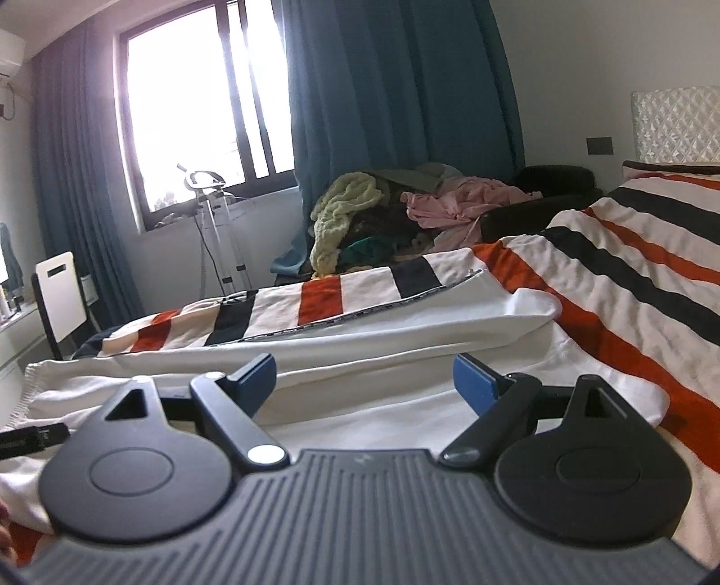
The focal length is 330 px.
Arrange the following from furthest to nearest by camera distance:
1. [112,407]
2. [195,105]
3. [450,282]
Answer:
[195,105] → [450,282] → [112,407]

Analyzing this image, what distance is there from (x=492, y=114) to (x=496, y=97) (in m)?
0.12

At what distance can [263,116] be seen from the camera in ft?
5.79

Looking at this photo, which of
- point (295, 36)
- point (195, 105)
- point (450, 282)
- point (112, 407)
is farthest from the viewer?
point (195, 105)

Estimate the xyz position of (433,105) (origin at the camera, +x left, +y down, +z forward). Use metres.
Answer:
(-0.375, -1.021, 1.738)

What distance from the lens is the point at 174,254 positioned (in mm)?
1768

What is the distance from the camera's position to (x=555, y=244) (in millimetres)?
725

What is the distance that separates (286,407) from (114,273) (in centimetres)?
190.6

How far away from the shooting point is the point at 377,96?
1665 millimetres

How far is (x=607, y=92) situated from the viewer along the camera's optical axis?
1067 millimetres

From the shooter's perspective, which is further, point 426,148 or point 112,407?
point 426,148

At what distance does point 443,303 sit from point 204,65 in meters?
2.09

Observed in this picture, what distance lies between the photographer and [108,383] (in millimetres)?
422

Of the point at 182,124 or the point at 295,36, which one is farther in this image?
the point at 182,124

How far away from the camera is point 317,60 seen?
60.62 inches

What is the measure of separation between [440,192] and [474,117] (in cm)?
70.0

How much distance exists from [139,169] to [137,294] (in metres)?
0.79

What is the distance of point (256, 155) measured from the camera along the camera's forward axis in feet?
6.05

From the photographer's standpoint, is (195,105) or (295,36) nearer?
(295,36)

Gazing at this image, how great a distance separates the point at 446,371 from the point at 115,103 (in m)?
2.32

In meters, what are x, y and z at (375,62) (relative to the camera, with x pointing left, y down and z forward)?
(-0.037, -1.224, 1.597)

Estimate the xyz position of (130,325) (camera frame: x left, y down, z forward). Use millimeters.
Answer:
(651, 120, 744)

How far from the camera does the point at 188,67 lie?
62.77 inches
